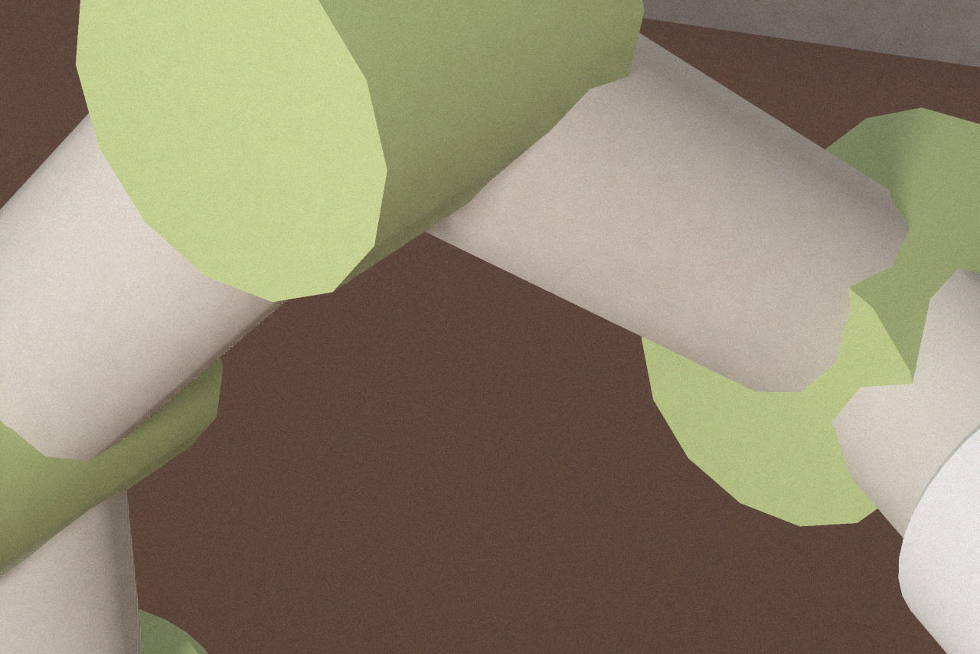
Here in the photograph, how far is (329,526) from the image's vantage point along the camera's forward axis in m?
2.137

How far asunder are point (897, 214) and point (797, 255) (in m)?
0.046

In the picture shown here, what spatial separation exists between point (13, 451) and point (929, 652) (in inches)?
59.57

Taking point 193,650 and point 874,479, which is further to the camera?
point 193,650

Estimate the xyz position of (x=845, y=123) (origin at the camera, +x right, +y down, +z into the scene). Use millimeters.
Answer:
(386, -220, 2756)

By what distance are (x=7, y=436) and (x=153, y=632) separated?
0.131m

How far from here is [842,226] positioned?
54.9 centimetres

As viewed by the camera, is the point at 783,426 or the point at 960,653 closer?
the point at 960,653

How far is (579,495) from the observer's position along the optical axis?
2172 mm

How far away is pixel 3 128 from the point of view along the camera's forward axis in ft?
9.066

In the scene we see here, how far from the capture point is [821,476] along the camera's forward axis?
1.908 ft

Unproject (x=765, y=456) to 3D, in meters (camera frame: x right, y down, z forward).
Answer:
(0.064, 0.030, 0.589)

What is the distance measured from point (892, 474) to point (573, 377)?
5.822 feet

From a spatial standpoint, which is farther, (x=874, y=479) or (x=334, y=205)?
(x=874, y=479)

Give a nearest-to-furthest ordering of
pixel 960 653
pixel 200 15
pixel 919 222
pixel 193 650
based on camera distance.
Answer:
pixel 200 15 < pixel 960 653 < pixel 919 222 < pixel 193 650

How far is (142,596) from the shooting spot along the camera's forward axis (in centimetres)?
205.8

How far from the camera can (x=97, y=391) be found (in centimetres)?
54.3

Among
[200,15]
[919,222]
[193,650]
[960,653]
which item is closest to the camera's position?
[200,15]

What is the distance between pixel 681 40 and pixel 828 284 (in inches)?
95.14

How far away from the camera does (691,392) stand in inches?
23.41

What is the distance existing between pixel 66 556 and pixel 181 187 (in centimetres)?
16.3

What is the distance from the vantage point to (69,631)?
61.2cm

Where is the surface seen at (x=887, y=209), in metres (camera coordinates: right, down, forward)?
(0.089, -0.026, 0.570)
